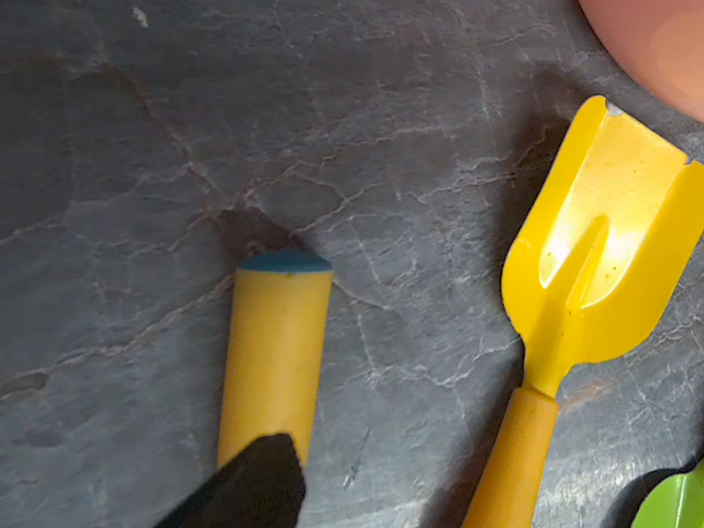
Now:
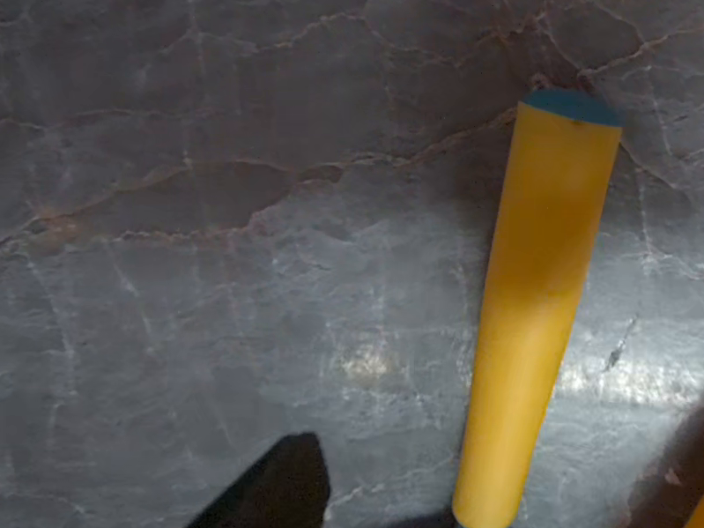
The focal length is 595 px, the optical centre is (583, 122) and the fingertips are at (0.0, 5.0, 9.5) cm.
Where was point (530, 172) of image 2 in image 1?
[253, 328]
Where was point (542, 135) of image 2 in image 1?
[260, 292]
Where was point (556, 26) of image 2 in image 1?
[265, 198]
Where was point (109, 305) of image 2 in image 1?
out of view
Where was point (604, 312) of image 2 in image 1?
[339, 433]
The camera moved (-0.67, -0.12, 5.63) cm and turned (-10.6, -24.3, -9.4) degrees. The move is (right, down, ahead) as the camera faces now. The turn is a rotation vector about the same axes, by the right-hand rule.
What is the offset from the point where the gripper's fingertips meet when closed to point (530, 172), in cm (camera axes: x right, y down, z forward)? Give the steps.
Match in image 1: (253, 328)
Lens distortion: small, but non-square pixels can throw off triangulation
Depth by eye ≈ 13.6 cm
Right of the camera = (x − centre x) × depth / focal length = (530 − 583) × 13.6 / 595 = -1.2 cm
Down from the camera = (y − centre y) × depth / focal length = (172 − 122) × 13.6 / 595 = 1.1 cm
Offset = (right, down, depth) − fingertips = (-1.2, 1.1, 13.6) − (0.0, 5.0, 9.5) = (-1.2, -3.9, 4.1) cm
Between the fingers? no
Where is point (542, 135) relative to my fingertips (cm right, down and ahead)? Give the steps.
Match in image 1: (260, 292)
Lens distortion: small, but non-square pixels can throw off triangulation
Depth by eye ≈ 13.4 cm
Right of the camera = (x − centre x) × depth / focal length = (542 − 583) × 13.4 / 595 = -0.9 cm
Down from the camera = (y − centre y) × depth / focal length = (135 − 122) × 13.4 / 595 = 0.3 cm
Offset = (right, down, depth) − fingertips = (-0.9, 0.3, 13.4) − (0.0, 5.0, 9.5) = (-0.9, -4.7, 3.9) cm
Between the fingers? no
